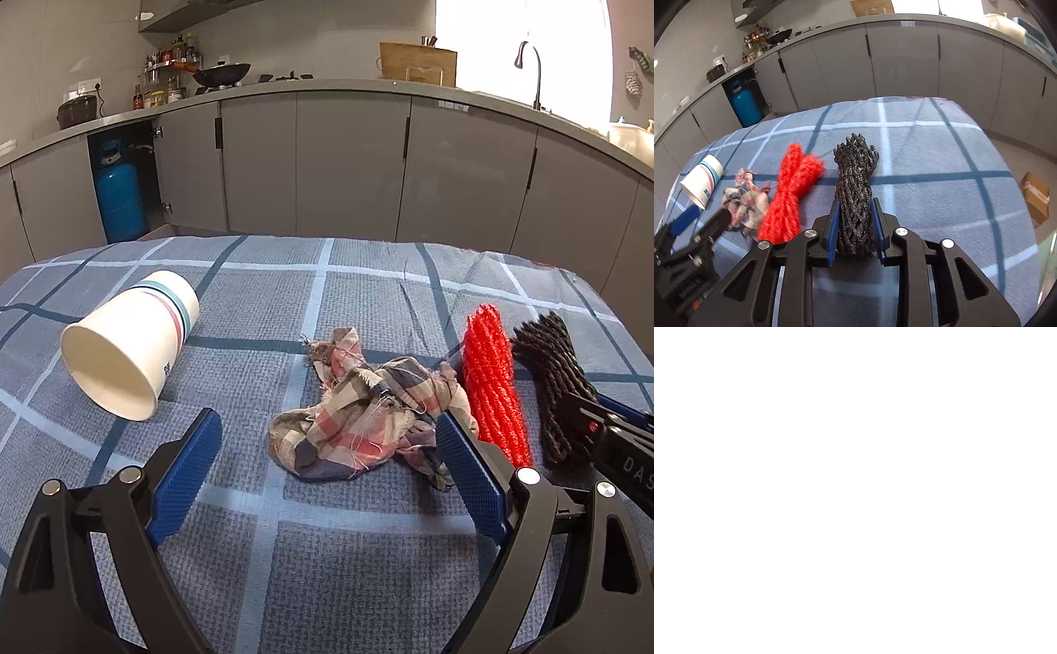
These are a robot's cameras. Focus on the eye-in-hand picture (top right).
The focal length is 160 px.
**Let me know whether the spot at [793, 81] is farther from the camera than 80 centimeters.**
Yes

